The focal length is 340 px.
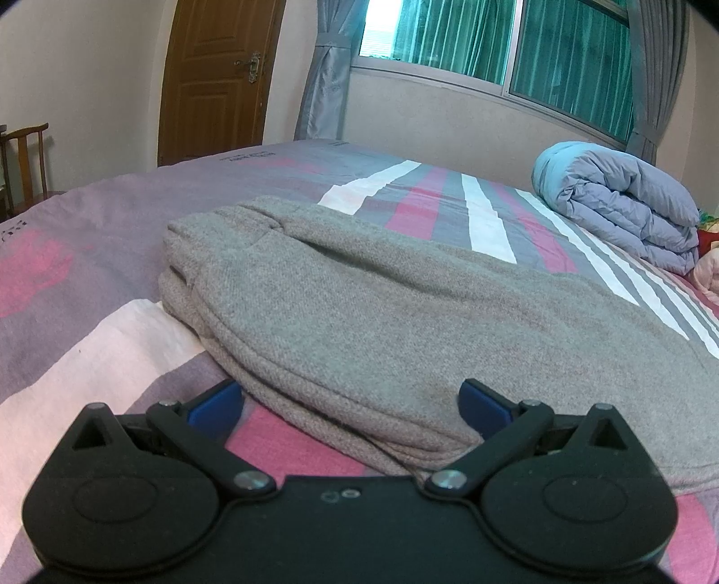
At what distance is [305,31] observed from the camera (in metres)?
1.27

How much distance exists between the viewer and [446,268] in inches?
8.64

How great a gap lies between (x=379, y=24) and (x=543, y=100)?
943 millimetres

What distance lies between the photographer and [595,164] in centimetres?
64.4

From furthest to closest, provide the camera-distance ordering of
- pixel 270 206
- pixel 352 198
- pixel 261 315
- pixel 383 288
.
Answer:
pixel 352 198
pixel 270 206
pixel 383 288
pixel 261 315

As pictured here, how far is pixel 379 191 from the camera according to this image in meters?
0.51

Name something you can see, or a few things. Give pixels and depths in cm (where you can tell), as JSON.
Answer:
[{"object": "wooden door", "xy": [215, 76], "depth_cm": 143.8}, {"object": "chair", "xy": [24, 162]}, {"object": "window", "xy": [516, 40]}, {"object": "folded lilac-blue duvet", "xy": [629, 207], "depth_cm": 64.3}, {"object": "grey knit pants", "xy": [382, 306], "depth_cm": 19.0}]

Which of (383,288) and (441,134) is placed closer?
(383,288)

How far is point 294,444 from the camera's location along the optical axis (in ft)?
0.40

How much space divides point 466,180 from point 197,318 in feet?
3.00

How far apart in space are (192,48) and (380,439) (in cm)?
220.8

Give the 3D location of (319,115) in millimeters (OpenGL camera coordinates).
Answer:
(-152, 892, -1382)

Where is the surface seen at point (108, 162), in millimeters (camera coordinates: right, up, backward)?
(-1431, 852, -1456)

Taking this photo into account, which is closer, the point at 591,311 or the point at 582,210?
the point at 591,311

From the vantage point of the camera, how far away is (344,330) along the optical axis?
163 mm

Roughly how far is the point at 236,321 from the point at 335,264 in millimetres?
83

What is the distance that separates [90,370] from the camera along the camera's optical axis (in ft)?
0.40

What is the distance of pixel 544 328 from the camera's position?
0.20m
